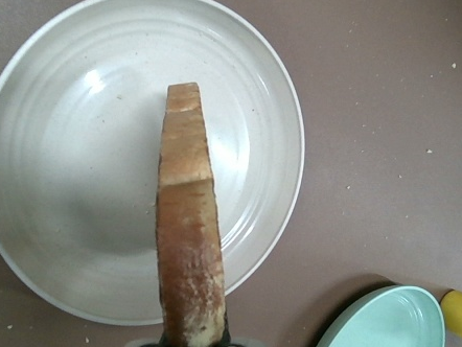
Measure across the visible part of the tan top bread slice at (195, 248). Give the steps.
Real size ≈ 1.7 cm
Opposite edges: (158, 252), (219, 247)
Size in the image = √((219 − 158)² + (252 − 247)²) = 61 px
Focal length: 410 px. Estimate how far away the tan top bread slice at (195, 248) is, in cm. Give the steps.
Distance = focal length × real size / size in the image = 410 × 1.7 / 61 = 11.4 cm
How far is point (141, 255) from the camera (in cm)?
25.9
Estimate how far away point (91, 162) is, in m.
0.233
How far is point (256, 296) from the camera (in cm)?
32.7
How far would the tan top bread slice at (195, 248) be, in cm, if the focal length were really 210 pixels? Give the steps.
Distance = focal length × real size / size in the image = 210 × 1.7 / 61 = 5.9 cm
